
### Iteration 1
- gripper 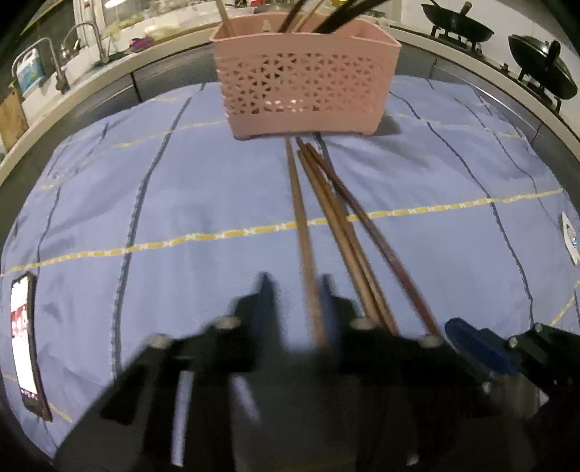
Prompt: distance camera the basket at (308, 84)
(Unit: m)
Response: Somewhere near 0.161 m.

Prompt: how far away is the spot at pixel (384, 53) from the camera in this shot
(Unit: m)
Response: Roughly 0.134 m from the viewpoint.

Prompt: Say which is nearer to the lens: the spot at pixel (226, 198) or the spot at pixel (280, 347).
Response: Going with the spot at pixel (280, 347).


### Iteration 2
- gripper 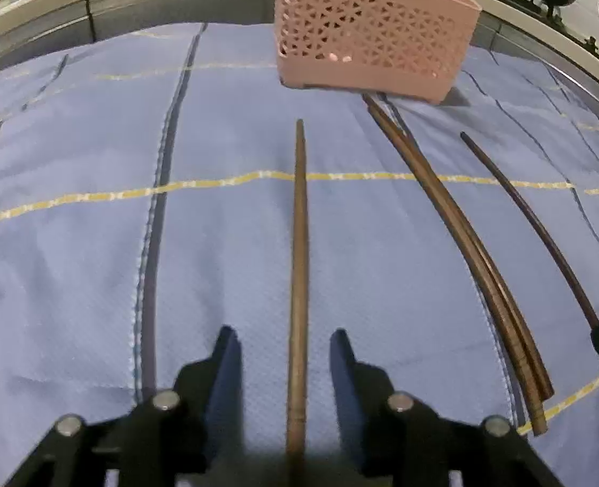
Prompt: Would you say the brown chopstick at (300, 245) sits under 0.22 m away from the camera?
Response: yes

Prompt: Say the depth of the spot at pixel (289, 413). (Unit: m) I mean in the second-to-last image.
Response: The camera is 0.088 m from the spot at pixel (289, 413).


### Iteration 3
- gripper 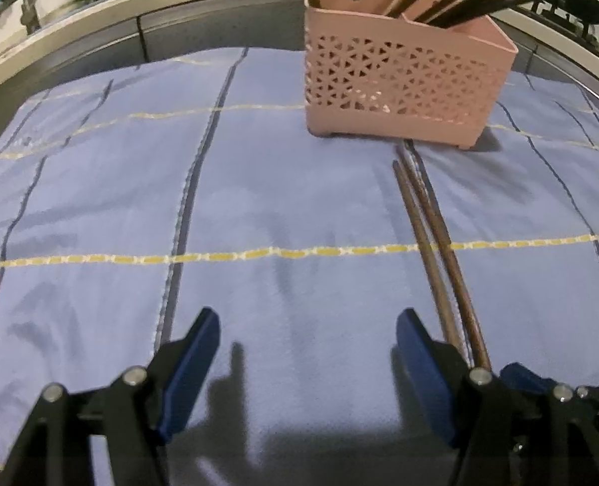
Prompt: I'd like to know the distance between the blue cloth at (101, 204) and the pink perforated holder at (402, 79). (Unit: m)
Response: Estimated: 0.231 m.


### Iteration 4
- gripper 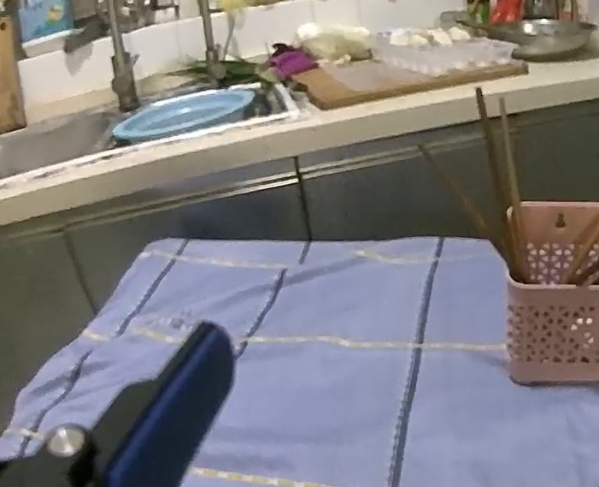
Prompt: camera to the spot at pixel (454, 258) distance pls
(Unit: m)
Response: It's roughly 0.569 m from the lens.

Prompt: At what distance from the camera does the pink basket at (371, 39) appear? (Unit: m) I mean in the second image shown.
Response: That's 0.214 m.

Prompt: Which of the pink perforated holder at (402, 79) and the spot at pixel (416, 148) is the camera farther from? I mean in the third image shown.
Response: I'd go with the spot at pixel (416, 148).

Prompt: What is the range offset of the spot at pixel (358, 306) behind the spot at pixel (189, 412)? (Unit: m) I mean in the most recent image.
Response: The spot at pixel (358, 306) is 0.416 m farther back.

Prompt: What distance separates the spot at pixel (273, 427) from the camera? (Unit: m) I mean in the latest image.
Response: The camera is 0.404 m from the spot at pixel (273, 427).

